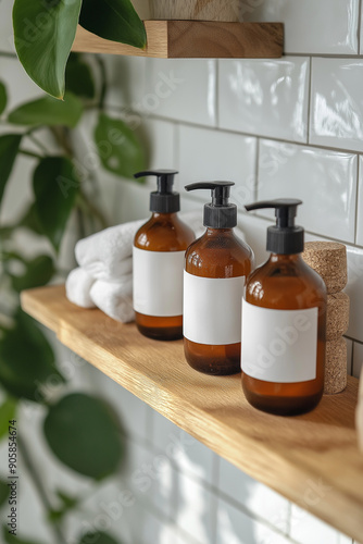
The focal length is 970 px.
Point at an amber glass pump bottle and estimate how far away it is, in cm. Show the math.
Pixel: (283, 321)
Opposite edges: (283, 199), (283, 412)
Size in pixels = 412 - 199 = 213 px
Actual size ≈ 18.9 cm
Depth = focal length * actual size / size in pixels = 970 * 18.9 / 213 = 86.1 cm
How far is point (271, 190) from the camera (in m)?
1.05
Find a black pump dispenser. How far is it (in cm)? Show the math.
Pixel: (283, 226)
Opposite edges: (274, 200), (291, 254)
Size in pixels = sqrt((291 - 274)^2 + (254 - 200)^2) = 57 px
Actual size ≈ 4.9 cm
Depth = focal length * actual size / size in pixels = 970 * 4.9 / 57 = 83.4 cm
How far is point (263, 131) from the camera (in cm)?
104.8
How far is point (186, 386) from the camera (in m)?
0.94
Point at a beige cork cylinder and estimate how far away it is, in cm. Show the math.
Pixel: (335, 367)
Opposite edges: (333, 394), (337, 338)
Size in pixels = sqrt((337 - 333)^2 + (394 - 338)^2) = 56 px
Actual size ≈ 5.3 cm
Depth = focal length * actual size / size in pixels = 970 * 5.3 / 56 = 91.8 cm
